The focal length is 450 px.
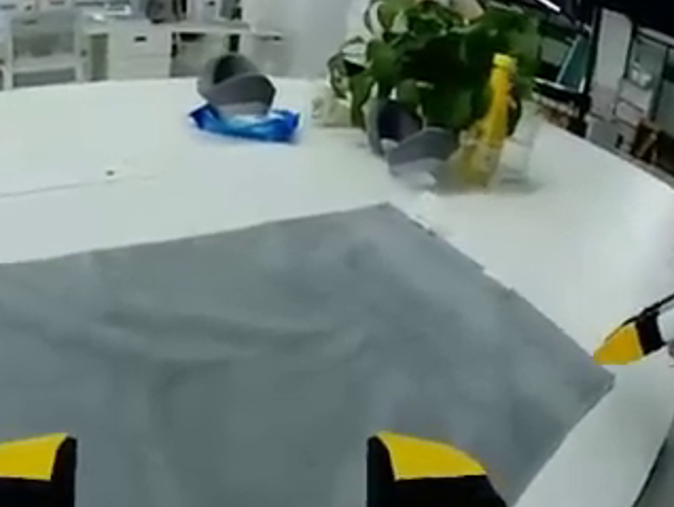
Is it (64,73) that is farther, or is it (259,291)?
(64,73)

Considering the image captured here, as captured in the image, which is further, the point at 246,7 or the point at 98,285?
the point at 246,7

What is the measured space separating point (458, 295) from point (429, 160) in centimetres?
28.0

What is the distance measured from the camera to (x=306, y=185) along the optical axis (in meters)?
0.56

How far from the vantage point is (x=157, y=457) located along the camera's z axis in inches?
8.05

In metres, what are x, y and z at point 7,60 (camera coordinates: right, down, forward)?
(-1.812, -1.113, 1.862)

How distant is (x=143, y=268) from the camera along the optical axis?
0.34 m

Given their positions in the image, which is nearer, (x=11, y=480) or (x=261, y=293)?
(x=11, y=480)

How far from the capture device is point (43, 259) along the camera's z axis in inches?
12.52

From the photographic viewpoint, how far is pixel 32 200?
15.54 inches

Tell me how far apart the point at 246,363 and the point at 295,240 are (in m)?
0.17

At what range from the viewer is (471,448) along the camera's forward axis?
0.26 meters

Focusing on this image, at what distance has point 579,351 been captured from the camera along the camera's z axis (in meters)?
0.37

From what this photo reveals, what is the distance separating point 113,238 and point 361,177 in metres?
0.36

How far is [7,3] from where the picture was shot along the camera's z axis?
215.5cm

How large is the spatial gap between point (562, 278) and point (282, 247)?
1.081 feet

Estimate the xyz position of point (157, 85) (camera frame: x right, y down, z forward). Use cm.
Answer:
(-40.3, -39.1, 92.8)
